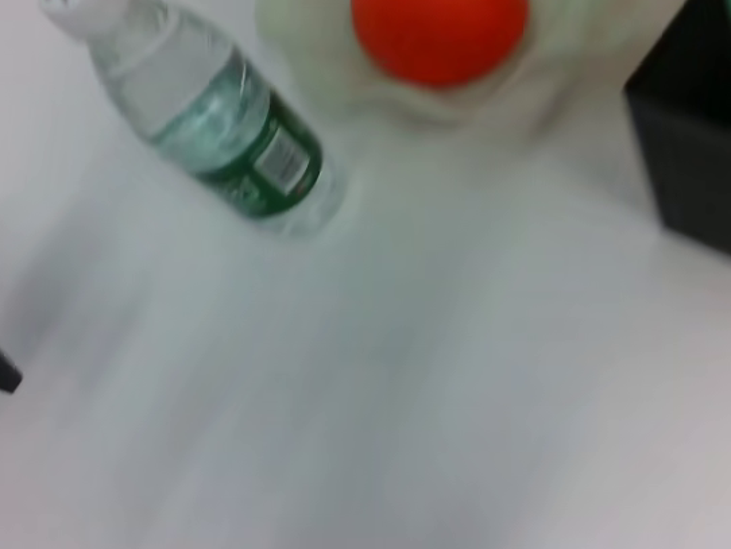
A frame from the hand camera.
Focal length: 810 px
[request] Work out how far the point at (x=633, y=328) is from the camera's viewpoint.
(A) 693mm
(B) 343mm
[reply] (B) 343mm
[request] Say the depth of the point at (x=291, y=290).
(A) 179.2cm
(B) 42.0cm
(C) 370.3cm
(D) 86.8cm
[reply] (B) 42.0cm
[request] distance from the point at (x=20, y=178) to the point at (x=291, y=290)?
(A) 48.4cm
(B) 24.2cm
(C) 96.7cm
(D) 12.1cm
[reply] (B) 24.2cm
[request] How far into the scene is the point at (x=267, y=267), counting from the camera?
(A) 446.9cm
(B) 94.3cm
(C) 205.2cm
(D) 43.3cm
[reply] (D) 43.3cm
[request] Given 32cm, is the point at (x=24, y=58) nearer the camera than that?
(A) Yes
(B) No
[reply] (B) No
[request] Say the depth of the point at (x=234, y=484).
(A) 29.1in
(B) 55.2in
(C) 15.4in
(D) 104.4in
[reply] (C) 15.4in
